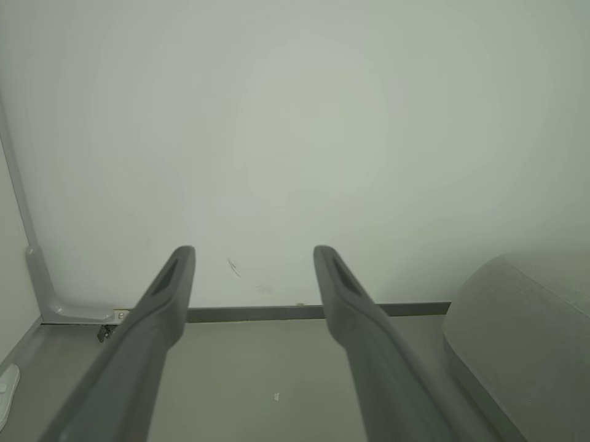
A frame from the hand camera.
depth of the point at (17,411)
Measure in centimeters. 48.3 centimeters
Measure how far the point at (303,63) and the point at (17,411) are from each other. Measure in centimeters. 83.9 centimeters
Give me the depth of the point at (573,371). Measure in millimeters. 444 millimeters
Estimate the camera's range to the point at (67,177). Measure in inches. 21.4 inches
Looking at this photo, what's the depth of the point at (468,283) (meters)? 0.657 meters
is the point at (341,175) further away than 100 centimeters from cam No
